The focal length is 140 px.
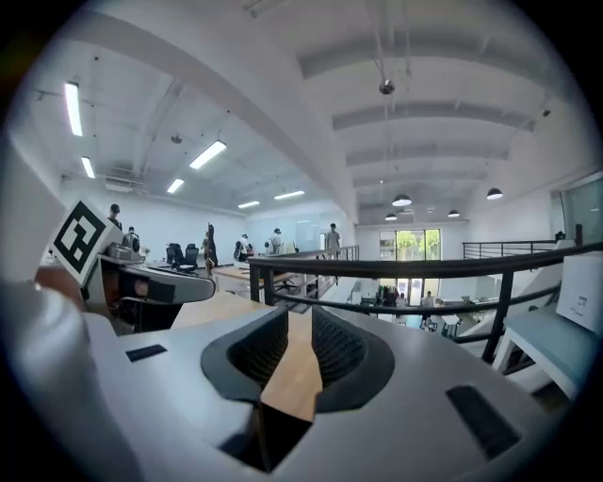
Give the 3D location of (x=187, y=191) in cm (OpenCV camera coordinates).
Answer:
(-463.1, -184.4, 473.4)

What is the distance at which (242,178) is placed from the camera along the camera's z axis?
5.278m

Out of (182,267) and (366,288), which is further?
(366,288)

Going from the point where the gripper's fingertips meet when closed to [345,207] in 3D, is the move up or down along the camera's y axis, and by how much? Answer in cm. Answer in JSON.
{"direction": "up", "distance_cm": 96.8}

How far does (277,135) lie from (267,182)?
496.8 centimetres

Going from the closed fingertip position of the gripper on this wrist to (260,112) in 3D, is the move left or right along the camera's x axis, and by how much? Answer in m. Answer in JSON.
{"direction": "left", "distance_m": 0.330}

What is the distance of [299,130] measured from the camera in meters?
1.505

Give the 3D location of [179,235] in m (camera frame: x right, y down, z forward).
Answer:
(-4.801, -0.038, 4.623)

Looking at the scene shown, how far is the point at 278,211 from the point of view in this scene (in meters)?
6.190

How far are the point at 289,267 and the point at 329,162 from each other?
2.522m

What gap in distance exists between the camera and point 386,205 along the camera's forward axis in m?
6.211

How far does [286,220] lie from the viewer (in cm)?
608.9

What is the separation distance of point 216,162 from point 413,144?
20.063ft

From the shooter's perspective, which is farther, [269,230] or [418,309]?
[269,230]

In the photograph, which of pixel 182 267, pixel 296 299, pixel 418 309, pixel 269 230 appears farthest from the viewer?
pixel 269 230

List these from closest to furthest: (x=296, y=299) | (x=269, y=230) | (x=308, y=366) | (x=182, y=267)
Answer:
(x=308, y=366) < (x=296, y=299) < (x=182, y=267) < (x=269, y=230)

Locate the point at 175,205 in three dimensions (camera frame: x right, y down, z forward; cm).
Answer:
(-498.5, -124.2, 451.8)

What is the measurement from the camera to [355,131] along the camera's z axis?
2970 millimetres

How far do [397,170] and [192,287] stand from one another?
5.959 m

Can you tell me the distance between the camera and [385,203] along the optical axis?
6.225 metres

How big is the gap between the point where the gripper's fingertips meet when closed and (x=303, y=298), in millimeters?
752

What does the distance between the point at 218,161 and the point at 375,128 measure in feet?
15.484

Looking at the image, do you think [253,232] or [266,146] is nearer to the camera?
[266,146]

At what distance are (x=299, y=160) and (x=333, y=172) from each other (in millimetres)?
1314

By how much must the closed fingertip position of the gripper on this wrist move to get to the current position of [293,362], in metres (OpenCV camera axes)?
(-0.015, 0.321, 0.232)

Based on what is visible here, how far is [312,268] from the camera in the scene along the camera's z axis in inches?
29.23

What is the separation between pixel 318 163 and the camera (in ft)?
6.870
